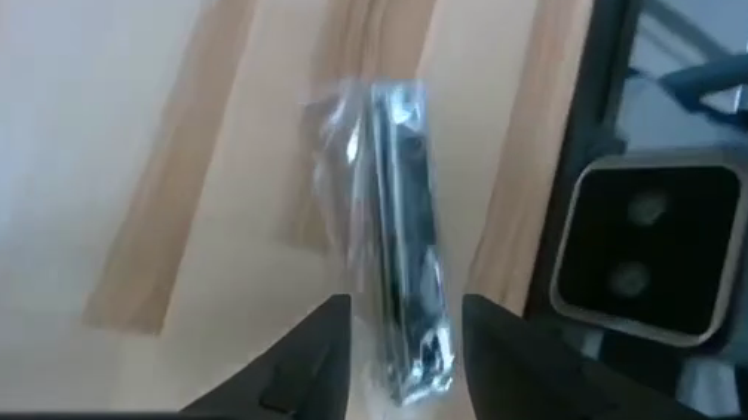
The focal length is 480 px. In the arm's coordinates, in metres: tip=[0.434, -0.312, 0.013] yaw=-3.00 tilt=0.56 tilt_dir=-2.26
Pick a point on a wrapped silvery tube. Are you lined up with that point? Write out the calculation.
Wrapped silvery tube: pixel (398, 242)
Where the gripper would land: (387, 308)
Gap right in the picture ≈ 0.003 m
Gap up in the picture ≈ 0.017 m
Picture right, in the arm's axes = (cos(yaw), sin(yaw)) = (cos(-3.00), sin(-3.00)) = (-0.990, -0.141)
Picture up, in the arm's axes = (-sin(yaw), cos(yaw)) = (0.141, -0.990)
Move = gap right × picture right + gap up × picture up = 0.003 × (-0.990, -0.141) + 0.017 × (0.141, -0.990) = (-0.001, -0.017) m
Target = tip + move = (0.434, -0.312) + (-0.001, -0.017) = (0.433, -0.329) m
Distance to move = √((-0.001)² + (-0.017)²) = 0.017 m
Lined up (within 0.02 m)? 0.017 < 0.02, so yes
